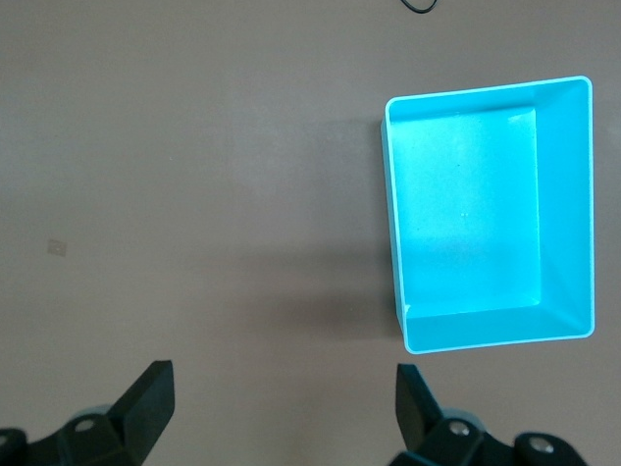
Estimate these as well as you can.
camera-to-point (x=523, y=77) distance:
52.9 cm
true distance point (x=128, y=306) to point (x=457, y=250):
51.2 cm
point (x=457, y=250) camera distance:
56.2 cm
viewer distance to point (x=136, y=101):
55.2 cm
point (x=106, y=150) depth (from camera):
56.2 cm
